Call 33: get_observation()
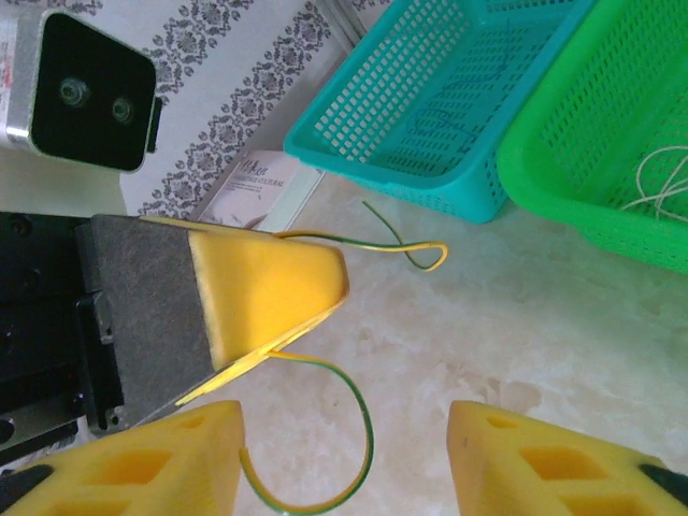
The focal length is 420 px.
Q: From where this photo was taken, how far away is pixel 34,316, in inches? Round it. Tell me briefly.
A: Close to 5 in.
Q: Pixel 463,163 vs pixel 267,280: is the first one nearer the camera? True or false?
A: false
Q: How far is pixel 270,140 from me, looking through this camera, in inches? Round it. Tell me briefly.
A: 30 in.
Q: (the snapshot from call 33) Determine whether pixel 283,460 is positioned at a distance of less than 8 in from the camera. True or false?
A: false
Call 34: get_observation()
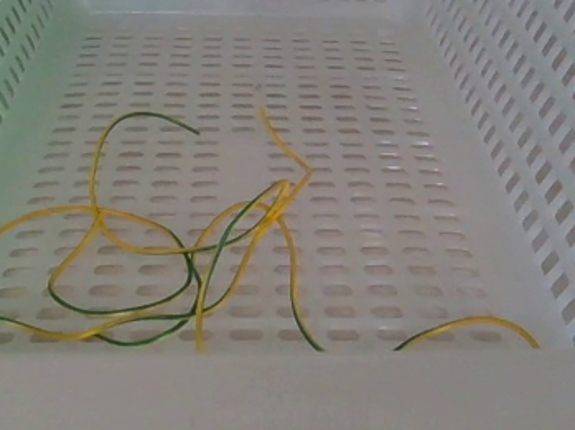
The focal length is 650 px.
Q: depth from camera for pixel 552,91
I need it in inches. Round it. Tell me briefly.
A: 9 in from the camera.
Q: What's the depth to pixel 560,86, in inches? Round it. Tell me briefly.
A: I'd estimate 9 in.
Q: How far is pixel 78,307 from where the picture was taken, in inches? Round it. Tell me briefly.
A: Looks like 8 in.
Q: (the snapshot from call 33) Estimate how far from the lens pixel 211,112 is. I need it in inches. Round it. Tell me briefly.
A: That's 27 in.
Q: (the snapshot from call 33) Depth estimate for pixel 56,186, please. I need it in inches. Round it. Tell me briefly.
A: About 6 in.
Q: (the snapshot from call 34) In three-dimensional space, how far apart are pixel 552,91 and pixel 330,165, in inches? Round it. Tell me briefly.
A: 4 in or so.
